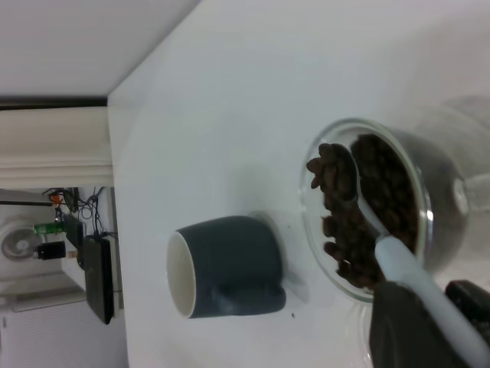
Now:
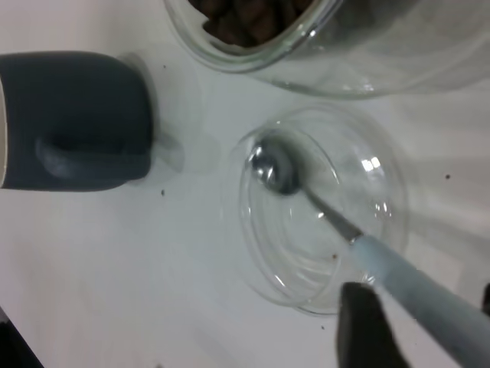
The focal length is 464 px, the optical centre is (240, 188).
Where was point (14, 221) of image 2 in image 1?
[158, 317]
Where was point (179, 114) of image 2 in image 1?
[302, 261]
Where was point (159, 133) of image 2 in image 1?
[287, 271]
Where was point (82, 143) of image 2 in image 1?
[239, 287]
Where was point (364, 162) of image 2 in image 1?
hidden
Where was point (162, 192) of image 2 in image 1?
[292, 315]
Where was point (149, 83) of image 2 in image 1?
[278, 235]
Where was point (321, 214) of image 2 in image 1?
hidden
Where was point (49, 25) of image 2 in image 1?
[193, 176]
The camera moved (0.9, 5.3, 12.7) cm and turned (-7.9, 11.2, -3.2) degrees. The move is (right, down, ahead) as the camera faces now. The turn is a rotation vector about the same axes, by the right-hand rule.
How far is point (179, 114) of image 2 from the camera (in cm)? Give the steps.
In image 1: (302, 261)
Lens distortion: small
Corrected for the turn = (302, 261) rotated by (7.9, -11.2, 3.2) degrees = (208, 197)
Shift in y = 197 - 114 = 83 px
Pixels from centre = 197 - 188 = 9 px
Depth = (focal length * move down - pixels from centre * move ahead) / shift = (464 * 5.3 - 9 * 12.7) / 83 = (2459.2 - 114.3) / 83 = 2344.9 / 83 = 28.3 cm
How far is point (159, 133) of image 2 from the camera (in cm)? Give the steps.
In image 1: (287, 271)
Lens distortion: small
Corrected for the turn = (287, 271) rotated by (7.9, -11.2, 3.2) degrees = (193, 206)
Shift in y = 206 - 133 = 73 px
Pixels from centre = 206 - 188 = 18 px
Depth = (focal length * move down - pixels from centre * move ahead) / shift = (464 * 5.3 - 18 * 12.7) / 73 = (2459.2 - 228.6) / 73 = 2230.6 / 73 = 30.6 cm
